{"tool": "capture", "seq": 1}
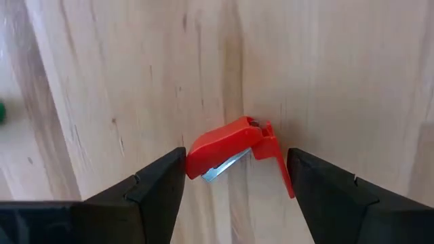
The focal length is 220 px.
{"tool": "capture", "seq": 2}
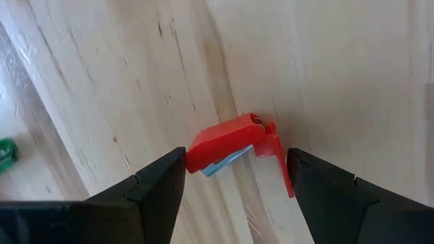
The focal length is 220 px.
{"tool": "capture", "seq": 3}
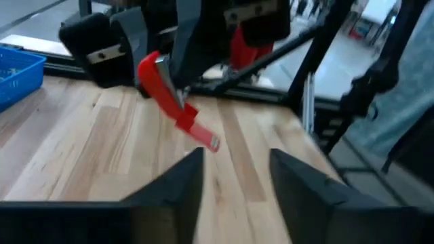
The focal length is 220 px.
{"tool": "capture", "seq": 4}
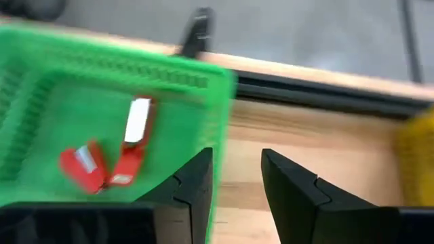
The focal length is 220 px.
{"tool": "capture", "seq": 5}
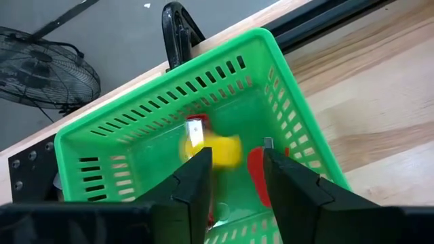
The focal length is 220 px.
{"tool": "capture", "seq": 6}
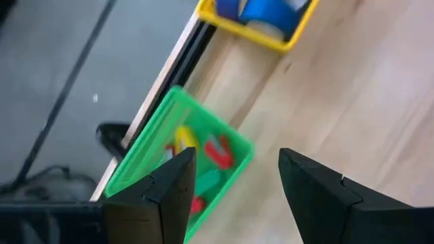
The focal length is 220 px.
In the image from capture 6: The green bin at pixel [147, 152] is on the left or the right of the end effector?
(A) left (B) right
A
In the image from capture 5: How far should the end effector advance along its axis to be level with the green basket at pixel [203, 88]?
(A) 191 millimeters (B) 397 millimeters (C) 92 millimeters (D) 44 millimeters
D
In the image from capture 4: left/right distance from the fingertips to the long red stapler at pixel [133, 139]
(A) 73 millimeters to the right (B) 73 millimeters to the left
B
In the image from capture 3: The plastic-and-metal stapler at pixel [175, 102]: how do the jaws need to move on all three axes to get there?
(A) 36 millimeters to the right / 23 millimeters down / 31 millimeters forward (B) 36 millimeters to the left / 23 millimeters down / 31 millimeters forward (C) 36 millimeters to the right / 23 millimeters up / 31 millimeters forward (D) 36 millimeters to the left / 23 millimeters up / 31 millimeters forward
D
